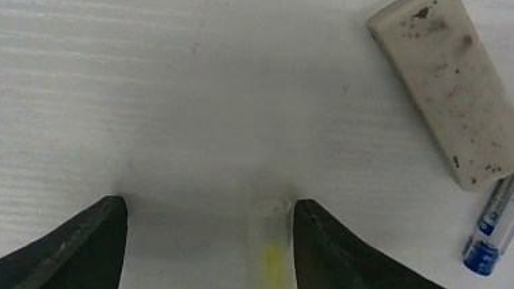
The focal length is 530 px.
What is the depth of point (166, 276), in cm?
15.8
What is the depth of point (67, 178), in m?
0.146
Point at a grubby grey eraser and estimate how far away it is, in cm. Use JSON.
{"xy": [426, 35], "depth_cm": 12.7}
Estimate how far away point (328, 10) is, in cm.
13.4
